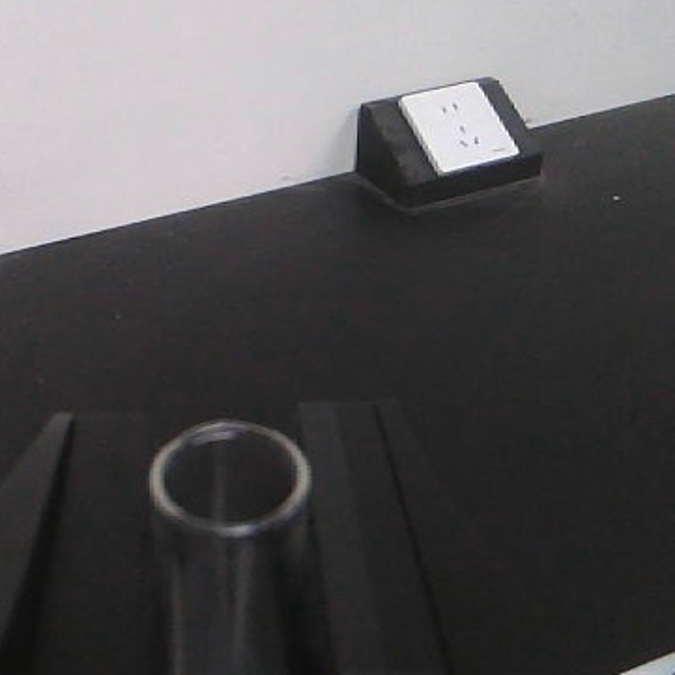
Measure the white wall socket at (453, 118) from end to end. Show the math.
Real size ≈ 8.3 cm
Edges: (436, 90), (480, 164)
Size in pixels = √((480 − 436)² + (164 − 90)²) = 86 px
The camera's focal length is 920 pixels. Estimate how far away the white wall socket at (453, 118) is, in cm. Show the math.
Distance from the camera = focal length × real size / size in pixels = 920 × 8.3 / 86 = 88.8 cm
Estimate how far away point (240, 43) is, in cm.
76.1
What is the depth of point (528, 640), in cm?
7.6
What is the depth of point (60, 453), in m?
0.104
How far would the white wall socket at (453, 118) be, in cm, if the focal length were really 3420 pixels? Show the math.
Distance from the camera = focal length × real size / size in pixels = 3420 × 8.3 / 86 = 330.1 cm
